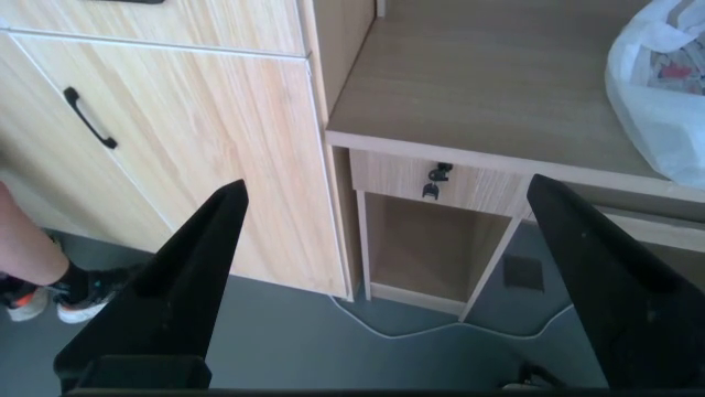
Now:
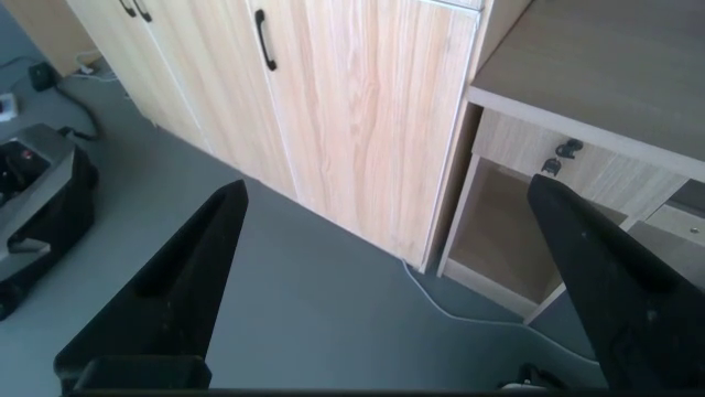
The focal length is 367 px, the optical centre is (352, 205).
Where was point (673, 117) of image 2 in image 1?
[524, 121]
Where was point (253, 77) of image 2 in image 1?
[96, 156]
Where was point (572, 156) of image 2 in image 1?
[445, 178]
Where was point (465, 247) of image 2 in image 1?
[385, 269]
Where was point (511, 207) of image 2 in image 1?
[419, 211]
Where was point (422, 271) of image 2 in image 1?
[351, 300]
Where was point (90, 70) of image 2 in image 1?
out of view
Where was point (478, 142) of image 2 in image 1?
[356, 180]
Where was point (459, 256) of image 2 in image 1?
[382, 278]
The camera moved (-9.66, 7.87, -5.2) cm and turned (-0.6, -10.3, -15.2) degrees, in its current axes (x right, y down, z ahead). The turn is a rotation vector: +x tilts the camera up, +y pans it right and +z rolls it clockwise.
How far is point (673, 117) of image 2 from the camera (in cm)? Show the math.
Match in image 1: (524, 121)
Lens distortion: small
Corrected for the turn = (524, 121) rotated by (0.6, 10.3, 15.2) degrees = (632, 170)
Disparity in y = 170 - 117 = 53 px
Pixels from centre = 170 - 205 = -35 px
Depth = (focal length * move down - pixels from centre * move ahead) / disparity = (367 * 7.87 - (-35) * (-5.2)) / 53 = (2888.29 - 182) / 53 = 2706.29 / 53 = 51.1 cm
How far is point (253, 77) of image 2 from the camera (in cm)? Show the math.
Match in image 1: (96, 156)
Lens distortion: small
Corrected for the turn = (96, 156) rotated by (0.6, 10.3, 15.2) degrees = (202, 106)
Disparity in x = 202 - 253 = -51 px
Pixels from centre = 202 - 352 = -150 px
Depth = (focal length * move right - pixels from centre * move ahead) / disparity = (367 * (-9.66) - (-150) * (-5.2)) / (-51) = (-3545.22 - 780) / (-51) = -4325.22 / (-51) = 84.8 cm
